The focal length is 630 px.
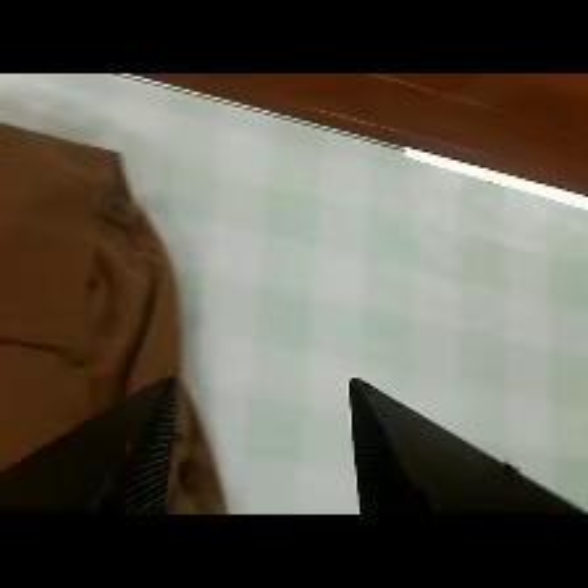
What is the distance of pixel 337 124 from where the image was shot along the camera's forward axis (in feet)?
1.569

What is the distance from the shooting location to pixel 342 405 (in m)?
0.426

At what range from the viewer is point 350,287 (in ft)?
1.465

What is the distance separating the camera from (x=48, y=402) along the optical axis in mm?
364

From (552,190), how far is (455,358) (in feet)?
0.560

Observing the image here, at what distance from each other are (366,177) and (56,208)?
0.718 ft

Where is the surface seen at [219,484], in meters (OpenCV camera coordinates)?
(-0.034, 0.112, 0.392)

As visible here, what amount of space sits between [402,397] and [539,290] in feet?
0.493

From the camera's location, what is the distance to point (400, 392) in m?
0.439

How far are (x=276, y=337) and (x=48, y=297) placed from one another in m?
0.149

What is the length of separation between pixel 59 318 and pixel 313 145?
0.216 meters

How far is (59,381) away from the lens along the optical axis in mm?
367

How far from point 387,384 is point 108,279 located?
0.200 metres

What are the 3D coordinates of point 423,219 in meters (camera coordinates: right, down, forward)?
(0.112, -0.064, 0.471)

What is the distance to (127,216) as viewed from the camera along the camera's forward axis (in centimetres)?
39.7

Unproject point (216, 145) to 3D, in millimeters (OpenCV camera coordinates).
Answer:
(-39, -110, 437)

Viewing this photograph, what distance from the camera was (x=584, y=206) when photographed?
51.4 cm

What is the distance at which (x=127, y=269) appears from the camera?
1.267 feet
